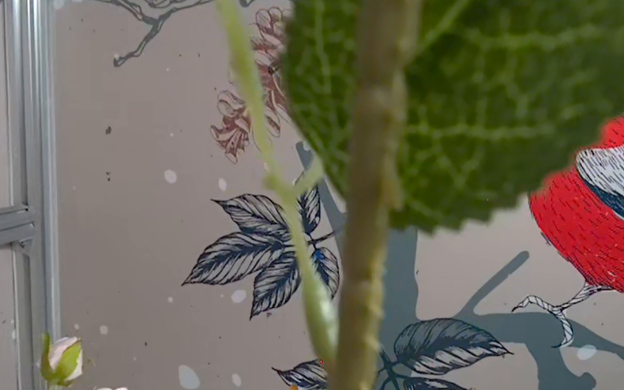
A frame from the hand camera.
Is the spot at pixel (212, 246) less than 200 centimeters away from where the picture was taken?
Yes

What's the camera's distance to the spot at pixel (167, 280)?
69 centimeters

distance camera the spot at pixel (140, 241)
69 centimeters

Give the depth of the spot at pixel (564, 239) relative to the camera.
57 centimeters

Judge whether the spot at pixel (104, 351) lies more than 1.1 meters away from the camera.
No

